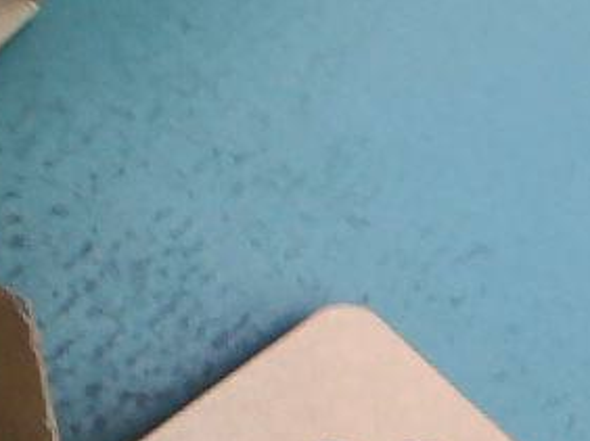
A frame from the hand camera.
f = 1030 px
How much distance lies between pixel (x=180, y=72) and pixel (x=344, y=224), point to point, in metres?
approximately 0.071 metres
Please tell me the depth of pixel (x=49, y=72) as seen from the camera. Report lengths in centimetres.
approximately 31.7 centimetres
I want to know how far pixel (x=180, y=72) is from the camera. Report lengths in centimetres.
approximately 33.0 centimetres
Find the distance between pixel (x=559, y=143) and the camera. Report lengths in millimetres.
approximately 374 millimetres
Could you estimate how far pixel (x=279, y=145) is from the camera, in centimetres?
approximately 33.7 centimetres
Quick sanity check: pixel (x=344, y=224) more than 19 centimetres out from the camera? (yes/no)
yes
